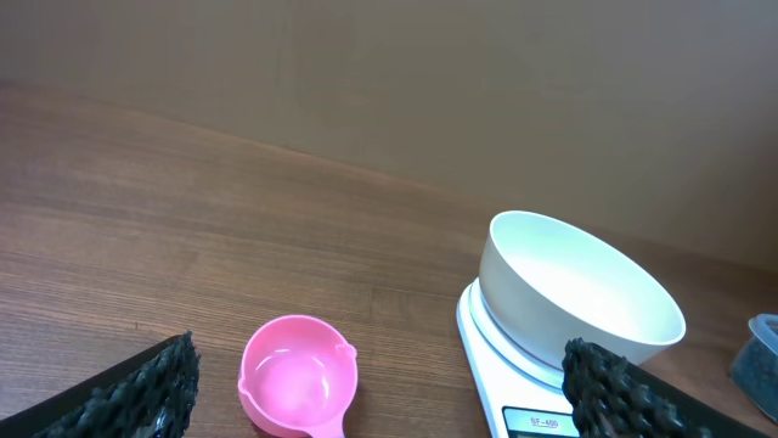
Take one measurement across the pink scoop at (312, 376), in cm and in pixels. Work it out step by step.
True size ≈ 7.2 cm
Endpoints: (240, 376), (356, 376)
Size in the image = 356 - 240 = 116 px
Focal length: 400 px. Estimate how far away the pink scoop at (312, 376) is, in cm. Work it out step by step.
Distance = focal length * true size / size in the image = 400 * 7.2 / 116 = 24.8 cm
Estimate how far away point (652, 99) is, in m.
0.596
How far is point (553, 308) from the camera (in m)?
0.268
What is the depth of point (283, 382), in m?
0.261
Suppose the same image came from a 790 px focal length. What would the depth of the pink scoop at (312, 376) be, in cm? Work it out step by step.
Distance = focal length * true size / size in the image = 790 * 7.2 / 116 = 49.0 cm
